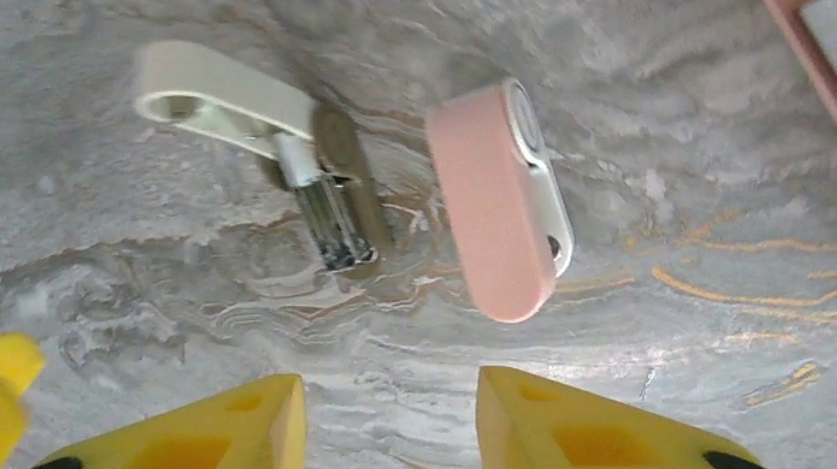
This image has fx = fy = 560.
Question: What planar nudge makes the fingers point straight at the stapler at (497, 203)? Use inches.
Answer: The planar move that aligns the end effector with the stapler at (497, 203) is 1.1 in to the right and 0.2 in up.

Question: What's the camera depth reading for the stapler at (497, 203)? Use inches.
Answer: The camera is separated from the stapler at (497, 203) by 5.8 in.

